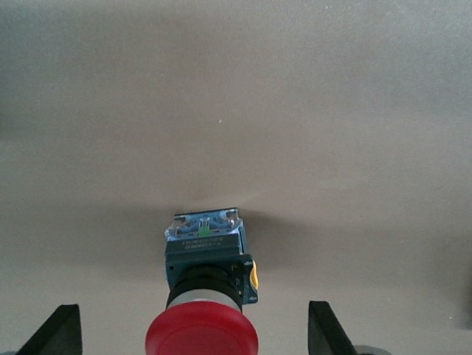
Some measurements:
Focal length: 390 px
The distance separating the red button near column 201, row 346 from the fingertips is 0.039 m.
